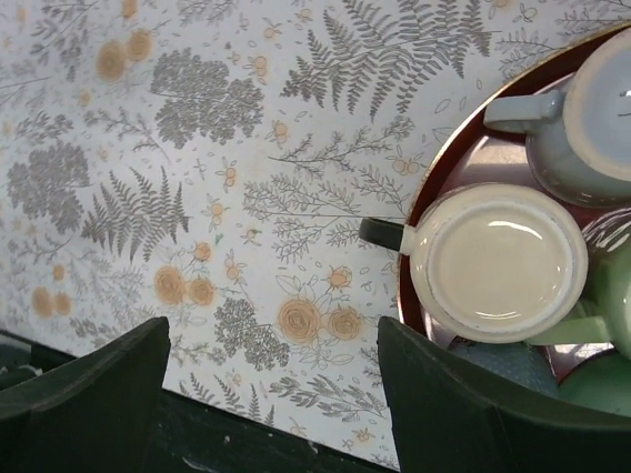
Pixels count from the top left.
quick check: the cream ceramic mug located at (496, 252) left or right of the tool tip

Right

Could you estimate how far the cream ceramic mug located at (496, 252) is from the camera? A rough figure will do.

22 cm

